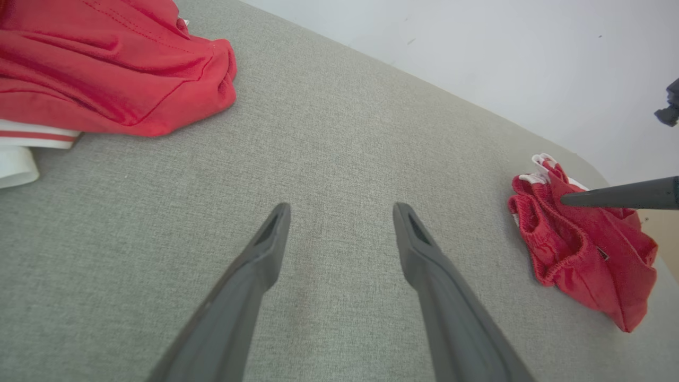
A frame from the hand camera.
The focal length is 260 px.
depth at the larger red jersey located at (106,69) - 0.15 m.
depth reading for the surface at (122,337) - 0.12 m.
distance from camera to the surface at (603,365) - 0.23 m.
farther item, the surface at (177,191) vs the surface at (98,288) - The surface at (177,191).
the surface at (115,347) depth (from camera) - 0.12 m.
